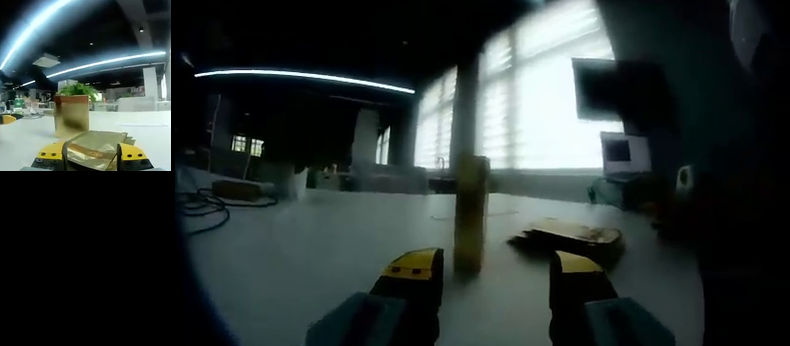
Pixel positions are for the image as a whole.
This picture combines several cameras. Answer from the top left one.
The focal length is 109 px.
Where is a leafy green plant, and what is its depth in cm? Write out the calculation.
Location: (80, 89)
Endpoints: (63, 87), (96, 94)
Span in pixels = sqrt((96 - 63)^2 + (94 - 87)^2) = 34 px
Real span: about 32.5 cm
Depth = focal length * real span / span in pixels = 109 * 32.5 / 34 = 104.2 cm
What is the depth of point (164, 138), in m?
0.269
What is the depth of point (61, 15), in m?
1.993
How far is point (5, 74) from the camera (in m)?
4.204
